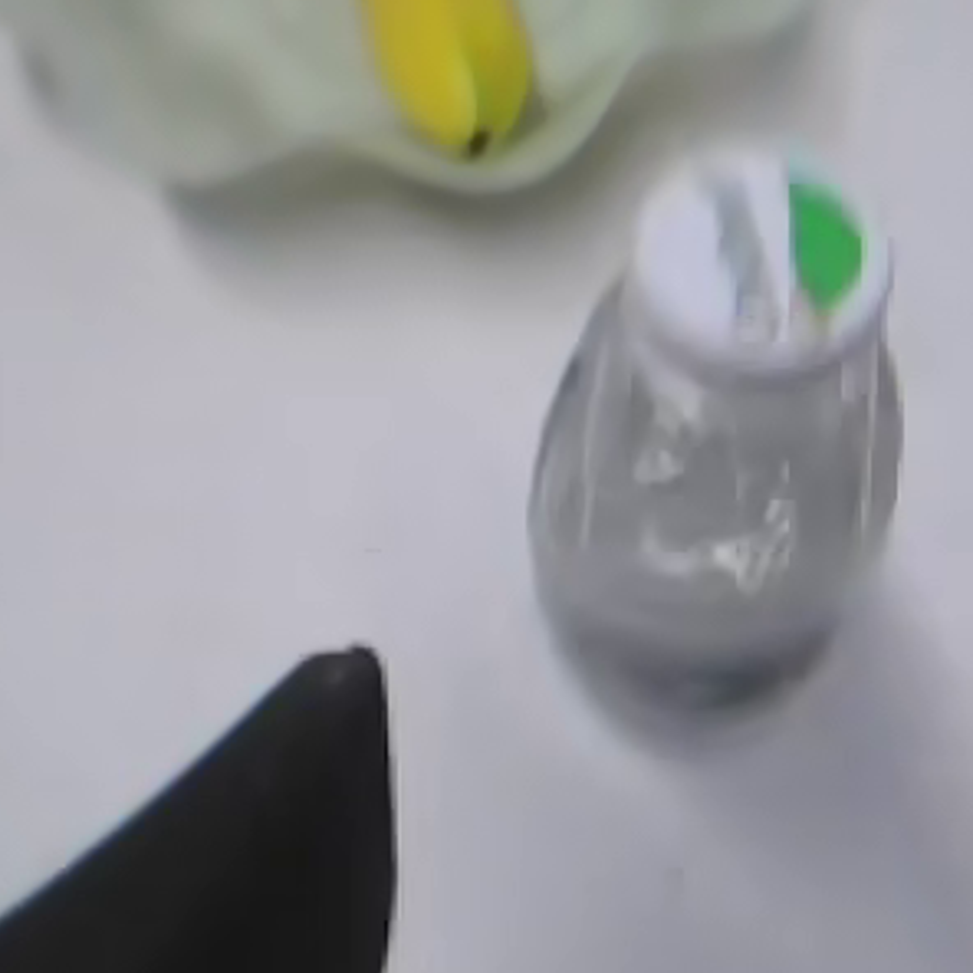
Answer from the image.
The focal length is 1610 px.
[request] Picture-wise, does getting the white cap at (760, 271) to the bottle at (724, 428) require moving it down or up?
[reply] Down.
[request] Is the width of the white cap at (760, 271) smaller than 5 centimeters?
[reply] Yes.
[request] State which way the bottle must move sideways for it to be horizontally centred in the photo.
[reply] Left.
